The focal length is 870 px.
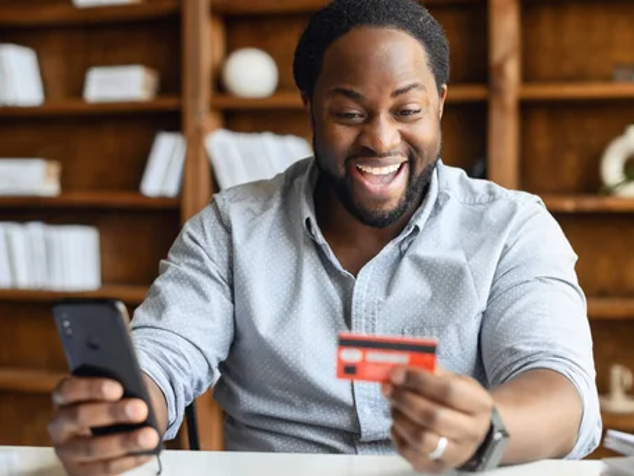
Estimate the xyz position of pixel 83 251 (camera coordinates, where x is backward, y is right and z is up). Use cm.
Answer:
(-333, -89, -5)

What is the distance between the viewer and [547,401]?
3.71 ft

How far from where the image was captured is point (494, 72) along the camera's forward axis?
2.83 m

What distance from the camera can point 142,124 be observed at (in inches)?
135

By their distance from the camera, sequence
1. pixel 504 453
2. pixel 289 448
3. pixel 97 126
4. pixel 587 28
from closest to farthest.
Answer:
pixel 504 453
pixel 289 448
pixel 587 28
pixel 97 126

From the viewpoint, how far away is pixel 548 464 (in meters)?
1.08

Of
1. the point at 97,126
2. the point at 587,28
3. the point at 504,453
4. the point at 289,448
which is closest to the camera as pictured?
the point at 504,453

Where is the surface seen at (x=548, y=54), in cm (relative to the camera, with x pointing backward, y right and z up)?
(-303, 81, 64)

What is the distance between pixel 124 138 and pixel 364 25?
7.23 feet

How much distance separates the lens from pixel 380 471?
1051mm

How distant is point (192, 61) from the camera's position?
3.11 m

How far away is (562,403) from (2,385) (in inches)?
108

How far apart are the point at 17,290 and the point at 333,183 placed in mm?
2208

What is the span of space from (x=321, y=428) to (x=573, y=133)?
1.94 metres

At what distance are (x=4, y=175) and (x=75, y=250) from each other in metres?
0.43

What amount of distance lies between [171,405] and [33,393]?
2460 millimetres

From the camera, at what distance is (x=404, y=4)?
4.87 feet

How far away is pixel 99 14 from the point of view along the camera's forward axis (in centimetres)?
328

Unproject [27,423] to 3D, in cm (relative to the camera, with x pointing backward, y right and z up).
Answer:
(-359, -119, -76)

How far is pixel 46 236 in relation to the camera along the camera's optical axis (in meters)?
3.30

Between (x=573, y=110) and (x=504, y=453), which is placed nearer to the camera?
(x=504, y=453)

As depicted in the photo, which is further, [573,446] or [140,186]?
[140,186]
